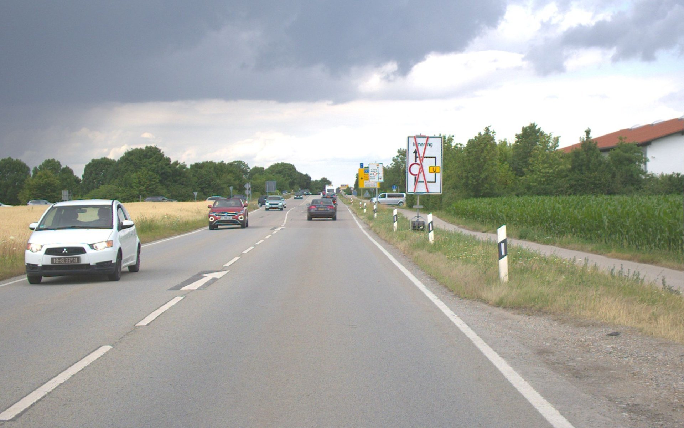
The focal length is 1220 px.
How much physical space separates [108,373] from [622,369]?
4.46 meters

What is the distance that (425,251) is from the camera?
29.2 m

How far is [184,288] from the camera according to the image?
19.8 meters

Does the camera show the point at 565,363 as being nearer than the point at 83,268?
Yes

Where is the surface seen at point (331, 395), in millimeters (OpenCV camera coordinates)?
(-64, 1397, 9231)

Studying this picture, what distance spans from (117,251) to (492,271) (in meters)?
7.33

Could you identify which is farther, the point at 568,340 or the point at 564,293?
the point at 564,293

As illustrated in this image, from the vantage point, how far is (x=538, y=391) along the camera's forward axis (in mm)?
9478

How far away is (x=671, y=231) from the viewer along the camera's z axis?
33.4m

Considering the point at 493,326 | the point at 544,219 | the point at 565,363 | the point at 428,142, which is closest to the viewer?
the point at 565,363

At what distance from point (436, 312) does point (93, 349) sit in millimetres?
5315

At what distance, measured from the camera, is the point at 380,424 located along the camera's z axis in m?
8.00

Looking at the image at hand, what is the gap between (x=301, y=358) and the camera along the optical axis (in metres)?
11.3

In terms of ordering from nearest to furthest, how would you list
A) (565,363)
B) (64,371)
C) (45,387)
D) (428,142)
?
1. (45,387)
2. (64,371)
3. (565,363)
4. (428,142)

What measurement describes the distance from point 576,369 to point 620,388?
109cm

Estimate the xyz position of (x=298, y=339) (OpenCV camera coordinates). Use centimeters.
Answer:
(-43, 135, 1279)

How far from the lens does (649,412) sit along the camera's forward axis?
8.63 m

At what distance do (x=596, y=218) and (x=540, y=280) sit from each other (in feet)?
85.4

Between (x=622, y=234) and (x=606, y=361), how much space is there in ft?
96.6

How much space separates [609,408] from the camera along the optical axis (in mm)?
8808

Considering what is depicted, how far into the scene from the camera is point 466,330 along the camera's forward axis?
13.7 meters

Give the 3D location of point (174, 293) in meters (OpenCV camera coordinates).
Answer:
(-2.56, 1.29, 18.97)

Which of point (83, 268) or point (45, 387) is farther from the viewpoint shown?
point (83, 268)
